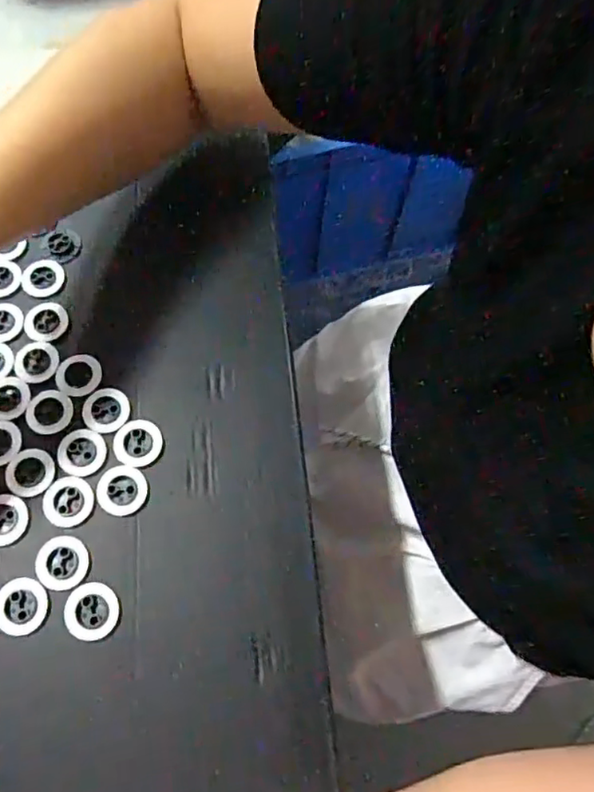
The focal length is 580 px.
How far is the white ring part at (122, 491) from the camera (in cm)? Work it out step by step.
Endpoints: (95, 491), (148, 491)
True span ~ 3.0 cm
Span in pixels = 148 - 95 = 53 px
Depth = focal length * true span / span in pixels = 580 * 3.0 / 53 = 32.8 cm
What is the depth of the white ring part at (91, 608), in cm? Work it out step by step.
Endpoints: (91, 582), (91, 642)
True span ~ 3.2 cm
Span in pixels = 642 - 582 = 60 px
Depth = focal length * true span / span in pixels = 580 * 3.2 / 60 = 30.9 cm
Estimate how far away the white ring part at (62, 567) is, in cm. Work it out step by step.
Endpoints: (61, 536), (61, 591)
True span ~ 3.0 cm
Span in pixels = 591 - 536 = 55 px
Depth = focal length * true span / span in pixels = 580 * 3.0 / 55 = 31.6 cm
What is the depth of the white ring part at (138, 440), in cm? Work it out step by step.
Endpoints: (112, 443), (163, 443)
True span ~ 3.0 cm
Span in pixels = 163 - 112 = 51 px
Depth = focal length * true span / span in pixels = 580 * 3.0 / 51 = 34.1 cm
